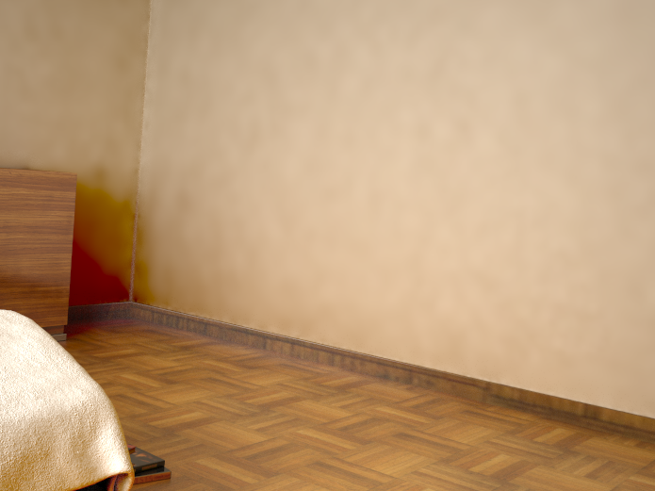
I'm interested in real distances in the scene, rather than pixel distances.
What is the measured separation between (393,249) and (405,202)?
9.5 inches

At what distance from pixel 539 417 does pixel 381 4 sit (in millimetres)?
2093

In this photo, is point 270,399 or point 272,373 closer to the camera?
point 270,399

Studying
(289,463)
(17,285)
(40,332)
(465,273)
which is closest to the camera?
(40,332)

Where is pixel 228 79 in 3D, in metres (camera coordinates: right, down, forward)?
(-0.58, -0.96, 4.77)

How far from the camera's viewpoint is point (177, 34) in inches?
198

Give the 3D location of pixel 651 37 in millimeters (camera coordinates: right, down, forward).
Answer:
(1298, -836, 3353)

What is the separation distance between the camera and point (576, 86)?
3.54 meters

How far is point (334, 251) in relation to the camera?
4.33 metres

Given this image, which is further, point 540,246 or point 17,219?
point 17,219

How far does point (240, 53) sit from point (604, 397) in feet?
8.70

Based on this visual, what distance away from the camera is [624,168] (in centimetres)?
343

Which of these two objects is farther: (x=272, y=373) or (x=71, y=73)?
(x=71, y=73)

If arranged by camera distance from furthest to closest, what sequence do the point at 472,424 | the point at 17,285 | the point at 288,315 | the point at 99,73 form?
1. the point at 99,73
2. the point at 288,315
3. the point at 17,285
4. the point at 472,424

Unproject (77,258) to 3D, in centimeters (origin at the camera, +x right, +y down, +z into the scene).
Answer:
(-150, 8, 495)

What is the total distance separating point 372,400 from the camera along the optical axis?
3694mm

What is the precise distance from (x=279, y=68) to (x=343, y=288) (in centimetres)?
127

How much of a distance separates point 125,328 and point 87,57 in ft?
5.33

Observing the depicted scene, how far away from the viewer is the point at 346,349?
4291mm

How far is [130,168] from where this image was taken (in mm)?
5190

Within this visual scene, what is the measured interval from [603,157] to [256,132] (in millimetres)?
1943

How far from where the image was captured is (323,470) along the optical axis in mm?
2758

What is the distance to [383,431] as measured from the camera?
128 inches
